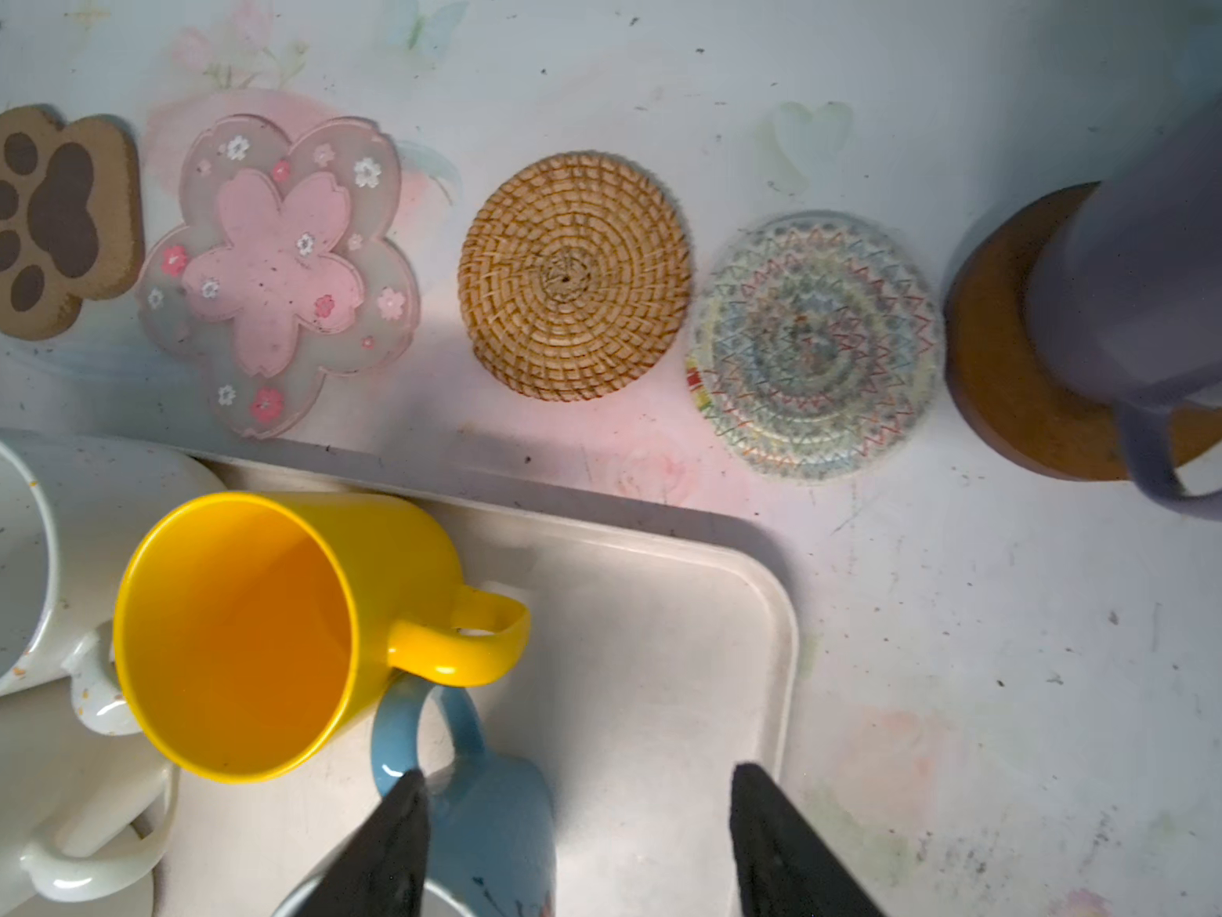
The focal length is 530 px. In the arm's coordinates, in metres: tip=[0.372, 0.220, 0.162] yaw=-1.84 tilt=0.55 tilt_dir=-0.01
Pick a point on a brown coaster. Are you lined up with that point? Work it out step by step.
Brown coaster: pixel (1006, 382)
Where the gripper would land: (622, 631)
Offset right in the image ≈ 0.155 m
Offset up in the image ≈ 0.100 m
Image right, in the arm's axes = (cos(yaw), sin(yaw)) = (cos(-1.84), sin(-1.84)) = (-0.266, -0.964)
Image up, in the arm's axes = (-sin(yaw), cos(yaw)) = (0.964, -0.266)
Move = offset right × image right + offset up × image up = 0.155 × (-0.266, -0.964) + 0.100 × (0.964, -0.266) = (0.055, -0.176) m
Target = tip + move = (0.372, 0.220) + (0.055, -0.176) = (0.427, 0.044) m
Distance to move = √(0.055² + (-0.176)²) = 0.184 m
Lined up (within 0.02 m)? 0.184 ≥ 0.02, so no
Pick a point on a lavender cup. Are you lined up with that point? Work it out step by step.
Lavender cup: pixel (1178, 268)
Where the gripper would land: (622, 631)
Offset right in the image ≈ 0.155 m
Offset up in the image ≈ 0.110 m
Image right, in the arm's axes = (cos(yaw), sin(yaw)) = (cos(-1.84), sin(-1.84)) = (-0.266, -0.964)
Image up, in the arm's axes = (-sin(yaw), cos(yaw)) = (0.964, -0.266)
Move = offset right × image right + offset up × image up = 0.155 × (-0.266, -0.964) + 0.110 × (0.964, -0.266) = (0.065, -0.179) m
Target = tip + move = (0.372, 0.220) + (0.065, -0.179) = (0.437, 0.041) m
Distance to move = √(0.065² + (-0.179)²) = 0.190 m
Lined up (within 0.02 m)? 0.190 ≥ 0.02, so no
